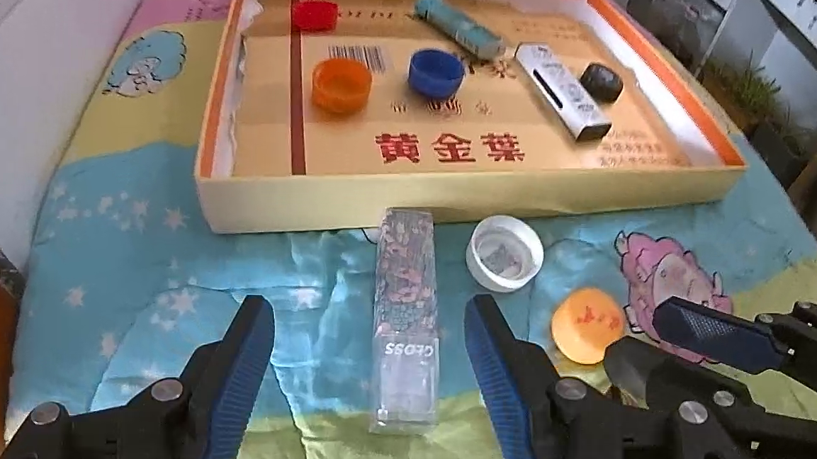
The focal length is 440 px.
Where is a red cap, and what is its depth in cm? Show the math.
Position in the image: (315, 15)
Endpoints: (290, 16), (339, 16)
Span in pixels = 339 − 290 = 49 px
True span ≈ 3.1 cm
Distance from the camera = focal length × true span ÷ span in pixels = 440 × 3.1 ÷ 49 = 27.8 cm
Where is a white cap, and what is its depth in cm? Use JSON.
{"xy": [505, 251], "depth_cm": 16.9}
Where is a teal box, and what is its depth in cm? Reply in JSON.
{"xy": [459, 27], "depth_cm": 26.5}
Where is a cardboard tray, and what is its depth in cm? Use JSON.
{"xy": [448, 204], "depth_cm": 16.9}
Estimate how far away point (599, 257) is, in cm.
18.0
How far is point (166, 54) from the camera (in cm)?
24.5
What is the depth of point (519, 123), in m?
0.230
